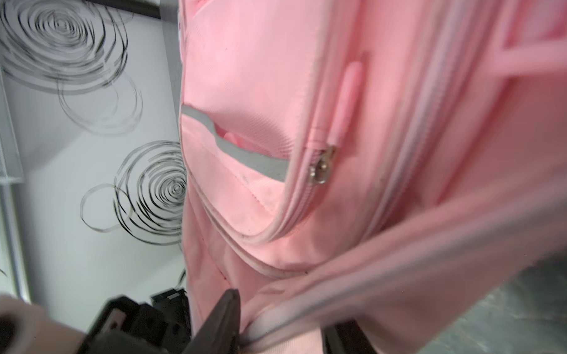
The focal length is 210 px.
The image puts the spot at [118, 62] at a depth of 62.6 cm.
Measured from the camera, the spot at [49, 220] is 52.0 cm away.
Measured from the camera, the closer of the spot at [262, 98] and the spot at [116, 220] is the spot at [262, 98].
A straight line from the spot at [153, 89] to the spot at [91, 154] would be 25.9 cm long.
